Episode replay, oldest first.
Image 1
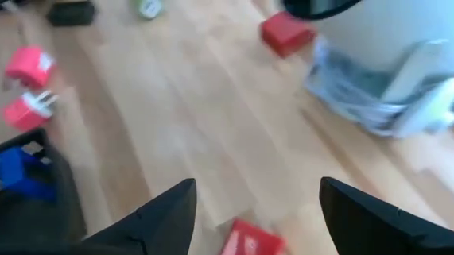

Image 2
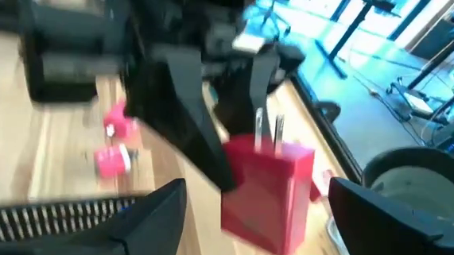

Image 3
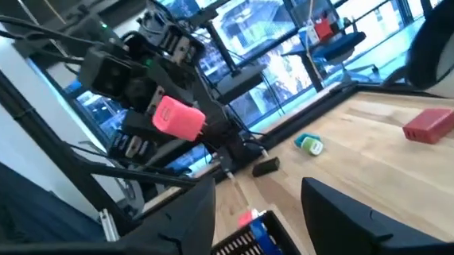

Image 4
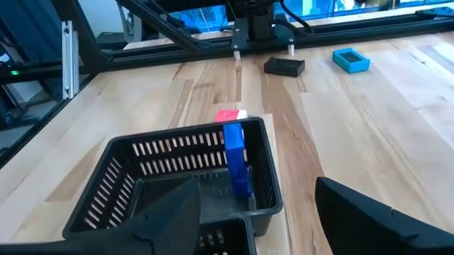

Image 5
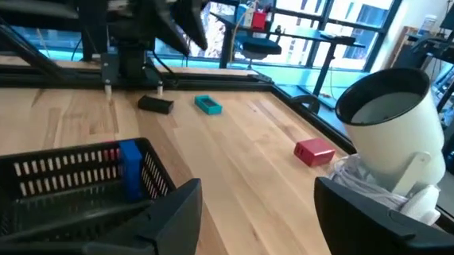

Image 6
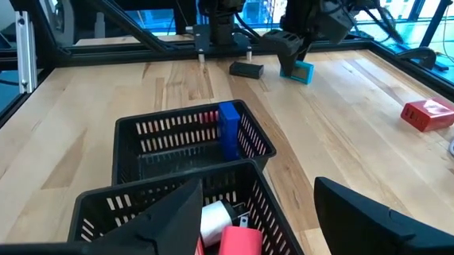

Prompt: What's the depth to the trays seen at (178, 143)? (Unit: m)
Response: 0.327m.

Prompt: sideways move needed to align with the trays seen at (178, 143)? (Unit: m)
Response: 0.088m to the left.

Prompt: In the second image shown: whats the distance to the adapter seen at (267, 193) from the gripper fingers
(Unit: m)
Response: 0.019m.

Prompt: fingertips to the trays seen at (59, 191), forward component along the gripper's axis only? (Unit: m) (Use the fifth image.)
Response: 0.153m.

